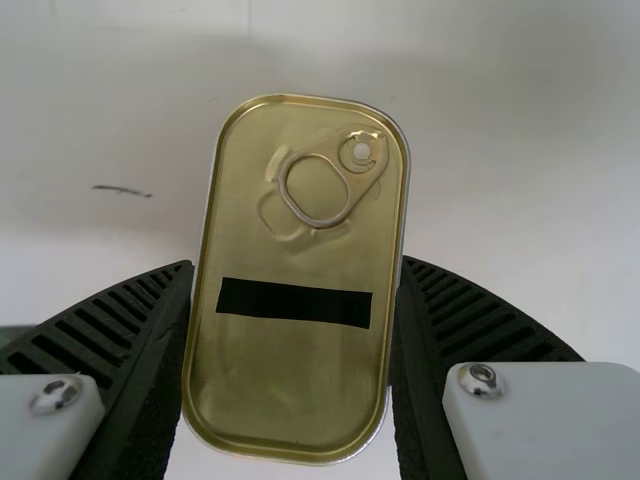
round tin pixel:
not in frame
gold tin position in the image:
(301, 385)
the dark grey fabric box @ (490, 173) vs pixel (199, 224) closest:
not in view
